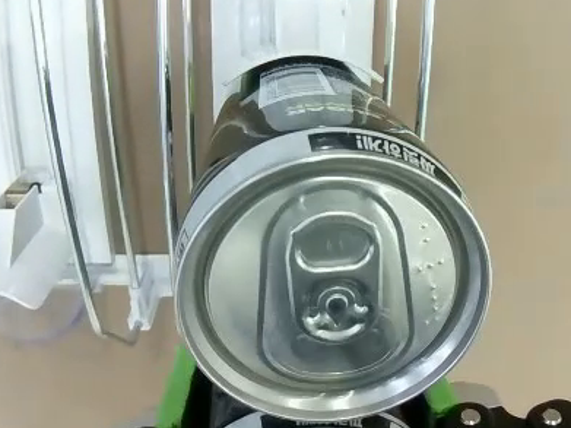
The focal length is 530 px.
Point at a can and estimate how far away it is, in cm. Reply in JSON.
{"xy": [332, 259], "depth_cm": 8.5}
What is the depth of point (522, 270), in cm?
25.9
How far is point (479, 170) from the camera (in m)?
0.24
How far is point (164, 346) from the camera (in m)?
0.28
